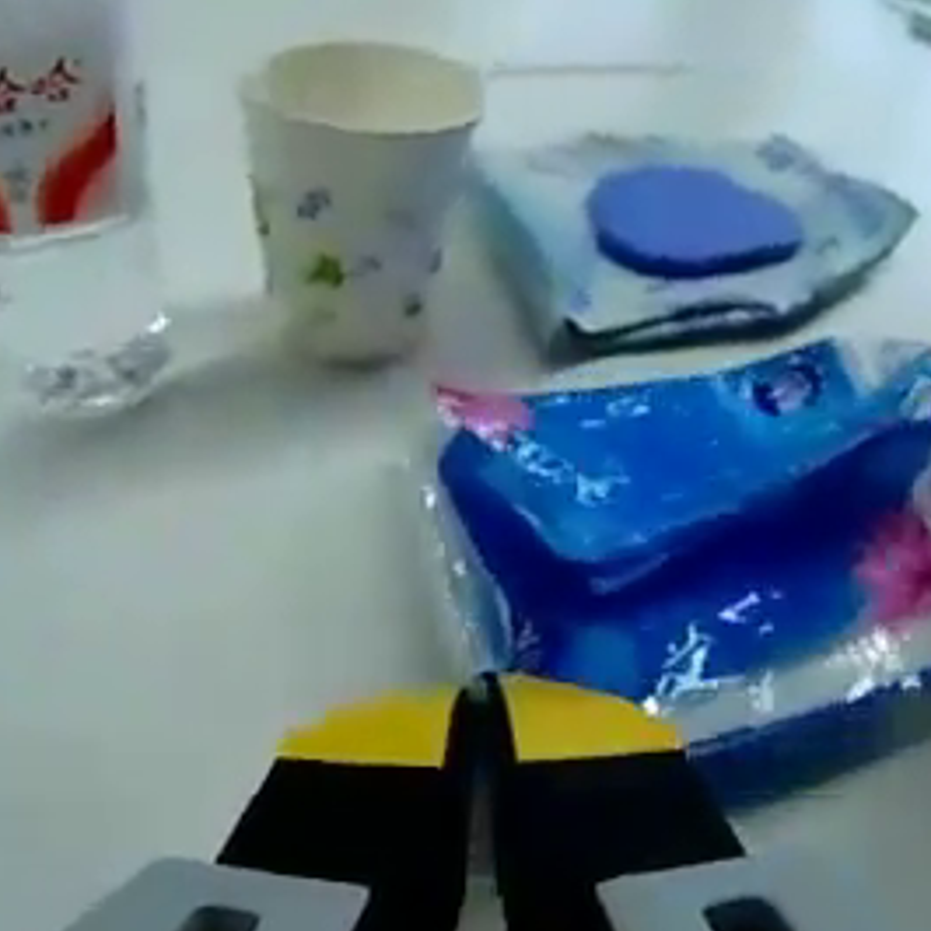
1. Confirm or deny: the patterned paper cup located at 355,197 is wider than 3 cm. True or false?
true
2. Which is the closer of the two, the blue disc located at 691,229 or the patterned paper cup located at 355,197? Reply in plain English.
Of the blue disc located at 691,229 and the patterned paper cup located at 355,197, the shallower in depth is the patterned paper cup.
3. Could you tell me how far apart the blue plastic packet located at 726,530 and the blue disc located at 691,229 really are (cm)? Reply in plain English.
Measured in 3D, the distance from the blue plastic packet located at 726,530 to the blue disc located at 691,229 is 17.7 cm.
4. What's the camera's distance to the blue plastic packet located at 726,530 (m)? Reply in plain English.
The blue plastic packet located at 726,530 sits 0.142 m from the camera.
